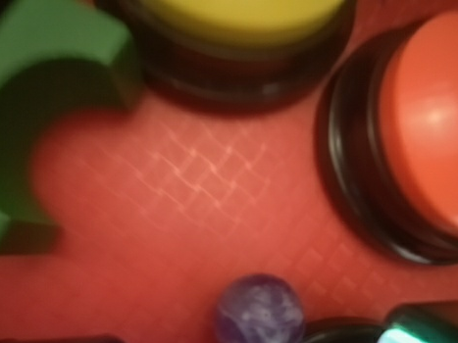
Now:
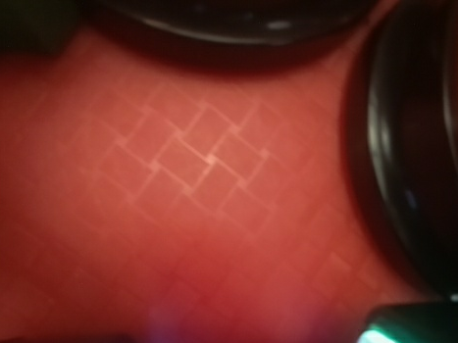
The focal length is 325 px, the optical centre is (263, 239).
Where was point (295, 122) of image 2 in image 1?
[288, 136]
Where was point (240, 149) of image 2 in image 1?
[252, 152]
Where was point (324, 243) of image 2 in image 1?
[305, 214]
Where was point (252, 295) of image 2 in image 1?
[257, 245]
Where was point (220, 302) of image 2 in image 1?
[236, 248]
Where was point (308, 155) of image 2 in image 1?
[296, 156]
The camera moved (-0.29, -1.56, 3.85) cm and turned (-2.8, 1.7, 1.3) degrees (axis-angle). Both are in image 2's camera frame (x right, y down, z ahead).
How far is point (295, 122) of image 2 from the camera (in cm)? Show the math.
Match in image 1: (288, 136)
Lens distortion: small
Corrected for the turn = (288, 136) rotated by (2.8, -1.7, -1.3) degrees = (276, 118)
Shift in x = 276 − 295 = -19 px
Pixels from centre = 276 − 263 = 13 px
Depth = (focal length × move right − pixels from centre × move ahead) ÷ shift = (325 × (-0.29) − 13 × 3.85) ÷ (-19) = (-94.25 − 50.05) ÷ (-19) = -144.3 ÷ (-19) = 7.6 cm
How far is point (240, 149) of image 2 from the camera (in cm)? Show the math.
Match in image 1: (252, 152)
Lens distortion: small
Corrected for the turn = (252, 152) rotated by (2.8, -1.7, -1.3) degrees = (240, 135)
Shift in y = 135 − 149 = -14 px
Pixels from centre = 135 − 239 = -104 px
Depth = (focal length × move down − pixels from centre × move ahead) ÷ shift = (325 × (-1.56) − (-104) × 3.85) ÷ (-14) = (-507 − (-400.4)) ÷ (-14) = -106.6 ÷ (-14) = 7.6 cm
